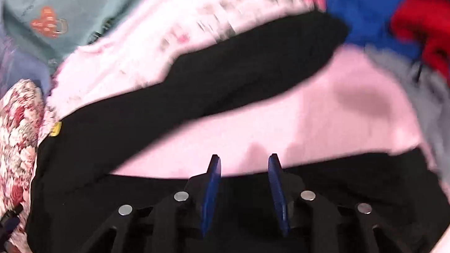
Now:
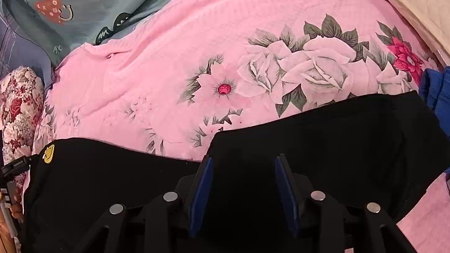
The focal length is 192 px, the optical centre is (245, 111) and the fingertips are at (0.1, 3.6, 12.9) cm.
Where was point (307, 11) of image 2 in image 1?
out of view
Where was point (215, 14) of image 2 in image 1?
[176, 3]
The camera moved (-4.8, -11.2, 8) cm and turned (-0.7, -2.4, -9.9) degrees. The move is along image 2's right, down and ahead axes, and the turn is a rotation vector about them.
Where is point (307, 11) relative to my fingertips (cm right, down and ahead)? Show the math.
Match in image 1: out of view, so can't triangulate
Estimated depth ~ 25.4 cm
Right of the camera ~ 9.5 cm
Down from the camera ~ -15.3 cm
Offset = (right, down, depth) - fingertips = (9.5, -15.3, 25.4) - (0.1, 3.6, 12.9) = (9.4, -18.9, 12.5) cm
Would the fingertips close on that exact spot? no
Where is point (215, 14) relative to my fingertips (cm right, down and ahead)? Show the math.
Match in image 1: (176, 3)
Lens distortion: too large to triangulate
Estimated depth ~ 28.7 cm
Right of the camera ~ -4.9 cm
Down from the camera ~ -16.1 cm
Offset = (right, down, depth) - fingertips = (-4.9, -16.1, 28.7) - (0.1, 3.6, 12.9) = (-5.0, -19.7, 15.8) cm
Would the fingertips close on that exact spot? no
